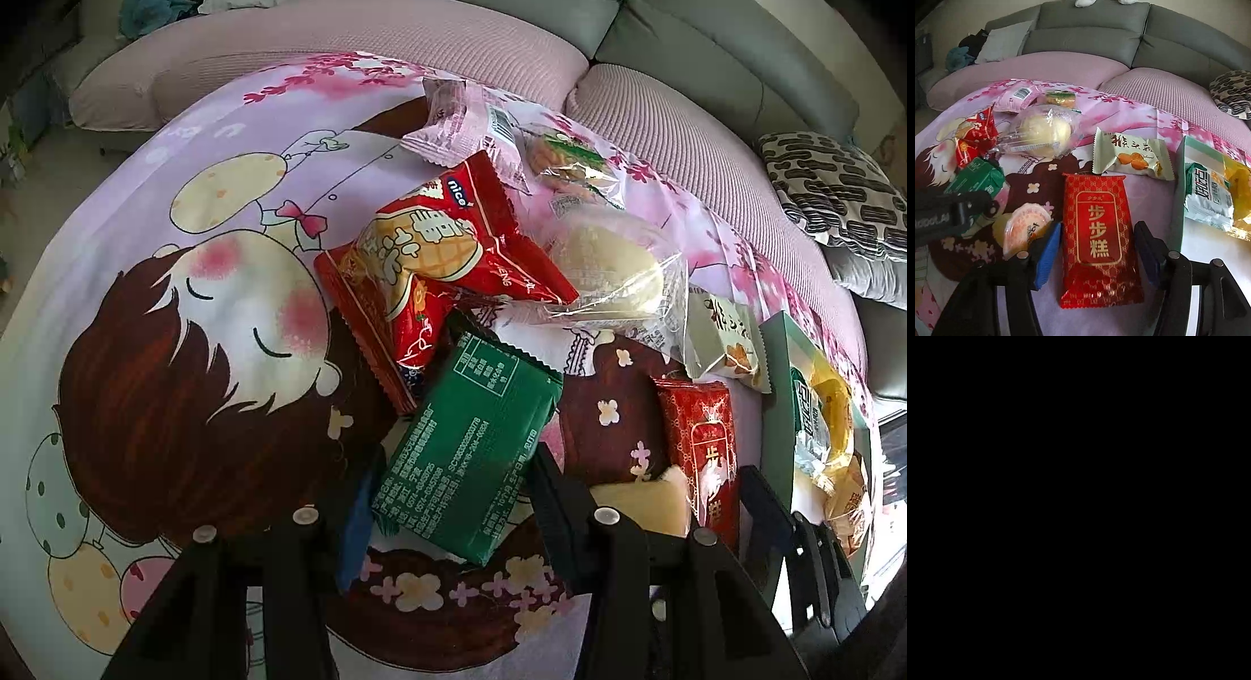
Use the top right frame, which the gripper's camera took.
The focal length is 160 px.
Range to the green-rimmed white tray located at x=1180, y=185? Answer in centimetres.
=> 12.4
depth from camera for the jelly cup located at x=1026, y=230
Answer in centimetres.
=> 9.5
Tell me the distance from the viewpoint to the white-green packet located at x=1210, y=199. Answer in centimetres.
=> 9.7
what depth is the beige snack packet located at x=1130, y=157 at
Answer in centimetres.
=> 15.0
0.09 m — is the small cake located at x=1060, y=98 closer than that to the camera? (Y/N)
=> N
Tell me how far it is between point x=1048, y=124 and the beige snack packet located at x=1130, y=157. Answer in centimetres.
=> 8.6
